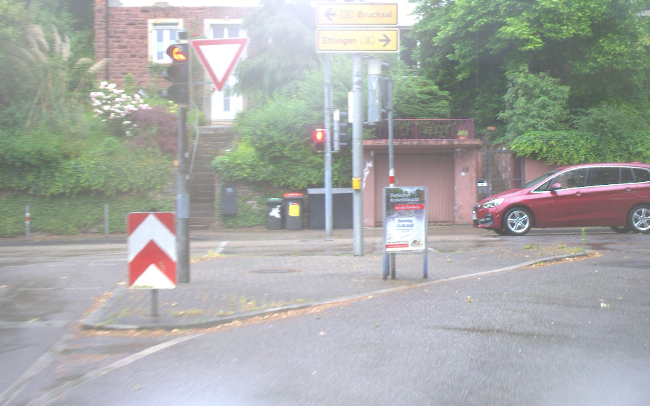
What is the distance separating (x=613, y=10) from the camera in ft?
113

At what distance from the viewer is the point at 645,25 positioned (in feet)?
115

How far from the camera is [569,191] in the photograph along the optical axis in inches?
1005

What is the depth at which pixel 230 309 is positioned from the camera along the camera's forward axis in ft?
38.1

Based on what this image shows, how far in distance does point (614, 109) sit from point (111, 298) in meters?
22.8

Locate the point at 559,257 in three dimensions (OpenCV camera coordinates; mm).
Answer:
(3658, 908, 17915)

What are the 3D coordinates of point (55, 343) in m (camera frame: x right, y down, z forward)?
(-2.60, 1.40, 11.24)

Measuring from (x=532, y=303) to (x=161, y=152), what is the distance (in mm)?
22385

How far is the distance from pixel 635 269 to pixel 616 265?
796 mm

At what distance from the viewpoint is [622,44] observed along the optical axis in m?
34.6

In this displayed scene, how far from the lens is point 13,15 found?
34.3 meters

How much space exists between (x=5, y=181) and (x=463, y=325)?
78.9 ft

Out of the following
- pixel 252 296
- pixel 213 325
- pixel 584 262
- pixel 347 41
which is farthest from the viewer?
pixel 347 41

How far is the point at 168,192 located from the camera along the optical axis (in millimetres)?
33467

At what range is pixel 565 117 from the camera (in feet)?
111

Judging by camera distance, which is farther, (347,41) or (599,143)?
(599,143)

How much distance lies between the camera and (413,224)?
15.8 metres

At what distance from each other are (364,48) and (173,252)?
8.85 meters

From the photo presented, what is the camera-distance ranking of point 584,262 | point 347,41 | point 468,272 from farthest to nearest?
point 347,41
point 584,262
point 468,272

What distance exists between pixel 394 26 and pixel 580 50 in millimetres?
17484

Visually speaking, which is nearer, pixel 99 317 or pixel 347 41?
pixel 99 317

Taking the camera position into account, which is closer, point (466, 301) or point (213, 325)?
point (213, 325)

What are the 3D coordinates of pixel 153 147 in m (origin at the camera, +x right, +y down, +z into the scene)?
(-4.96, -1.49, 33.97)
